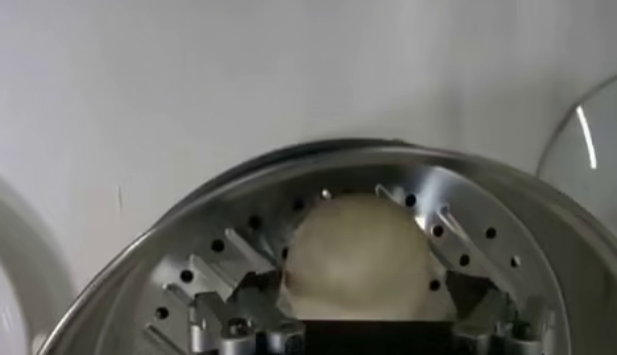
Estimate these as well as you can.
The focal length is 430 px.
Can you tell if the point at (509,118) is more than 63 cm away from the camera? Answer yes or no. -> No.
